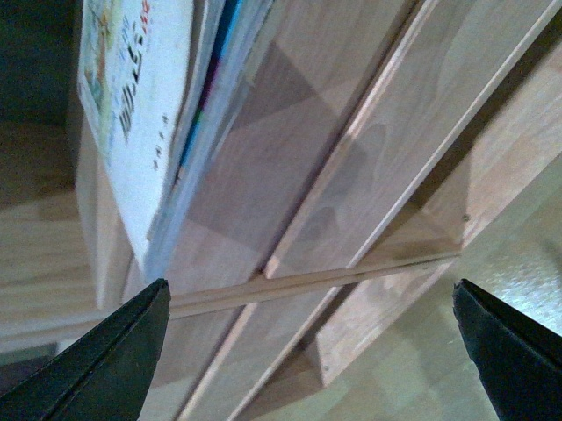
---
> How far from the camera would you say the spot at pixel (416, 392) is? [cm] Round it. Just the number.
77
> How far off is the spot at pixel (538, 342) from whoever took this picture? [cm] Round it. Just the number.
7
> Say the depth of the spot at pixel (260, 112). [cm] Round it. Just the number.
24
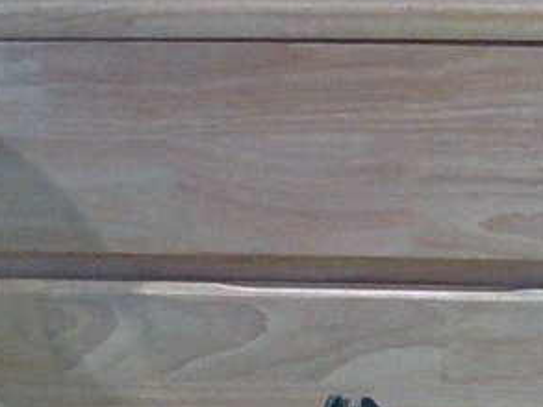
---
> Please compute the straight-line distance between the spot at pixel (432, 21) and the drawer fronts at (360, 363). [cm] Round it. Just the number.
23
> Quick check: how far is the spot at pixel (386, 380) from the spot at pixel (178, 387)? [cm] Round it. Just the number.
14
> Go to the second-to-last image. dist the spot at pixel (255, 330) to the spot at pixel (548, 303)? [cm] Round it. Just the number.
50
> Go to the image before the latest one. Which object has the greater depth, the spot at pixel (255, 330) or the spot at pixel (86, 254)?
spot at pixel (255, 330)
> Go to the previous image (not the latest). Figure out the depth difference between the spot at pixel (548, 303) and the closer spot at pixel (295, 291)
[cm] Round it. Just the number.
13
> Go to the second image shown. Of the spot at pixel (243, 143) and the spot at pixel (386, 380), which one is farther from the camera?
spot at pixel (386, 380)
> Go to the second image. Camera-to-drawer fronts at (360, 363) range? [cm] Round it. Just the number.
48
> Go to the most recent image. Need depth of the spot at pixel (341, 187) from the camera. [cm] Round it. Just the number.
42
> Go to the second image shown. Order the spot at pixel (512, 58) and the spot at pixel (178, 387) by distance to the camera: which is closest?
spot at pixel (512, 58)
